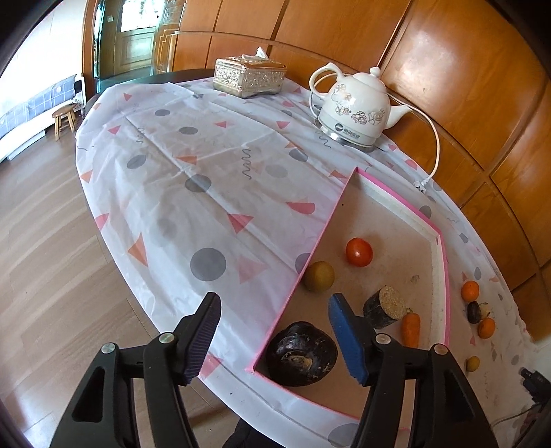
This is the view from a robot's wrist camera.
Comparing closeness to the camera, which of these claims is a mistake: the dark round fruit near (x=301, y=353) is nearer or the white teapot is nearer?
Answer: The white teapot is nearer
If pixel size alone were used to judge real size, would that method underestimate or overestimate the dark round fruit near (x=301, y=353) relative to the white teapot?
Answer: Overestimate
